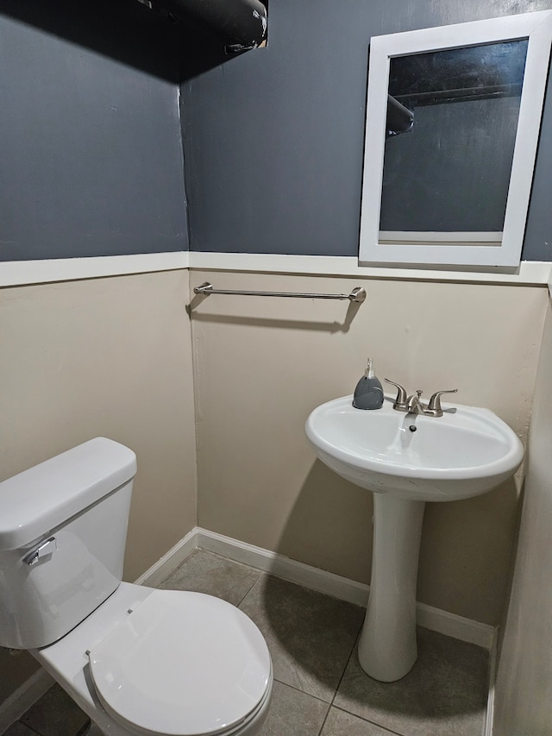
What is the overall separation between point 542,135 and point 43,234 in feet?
4.31

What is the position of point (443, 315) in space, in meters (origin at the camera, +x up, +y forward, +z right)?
(0.16, 1.39, 0.51)

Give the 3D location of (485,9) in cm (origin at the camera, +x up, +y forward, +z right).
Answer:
(91, 117, 53)

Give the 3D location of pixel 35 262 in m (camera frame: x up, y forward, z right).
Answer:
(0.27, 1.19, -0.62)

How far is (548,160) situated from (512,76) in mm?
233

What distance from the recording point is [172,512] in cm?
185

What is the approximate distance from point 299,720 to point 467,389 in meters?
1.09

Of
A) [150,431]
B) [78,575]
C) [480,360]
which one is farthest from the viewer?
[150,431]

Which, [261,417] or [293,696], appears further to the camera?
[261,417]

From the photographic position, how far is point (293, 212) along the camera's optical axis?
1.52 m

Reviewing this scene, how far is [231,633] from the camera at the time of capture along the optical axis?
1092 millimetres

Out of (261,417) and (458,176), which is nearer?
(458,176)

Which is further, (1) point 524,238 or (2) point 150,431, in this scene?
(2) point 150,431

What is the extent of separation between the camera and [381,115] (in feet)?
4.33

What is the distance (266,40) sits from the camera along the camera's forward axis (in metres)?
1.42

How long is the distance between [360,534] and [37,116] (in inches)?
63.9

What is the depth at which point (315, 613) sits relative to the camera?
170 cm

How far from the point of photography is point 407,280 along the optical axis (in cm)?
141

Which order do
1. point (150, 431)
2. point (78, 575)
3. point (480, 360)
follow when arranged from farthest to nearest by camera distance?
point (150, 431), point (480, 360), point (78, 575)

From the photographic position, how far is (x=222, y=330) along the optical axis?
1.74m

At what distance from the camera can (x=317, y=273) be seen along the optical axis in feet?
5.00

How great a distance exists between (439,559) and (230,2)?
183 centimetres

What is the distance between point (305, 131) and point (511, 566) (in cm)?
149
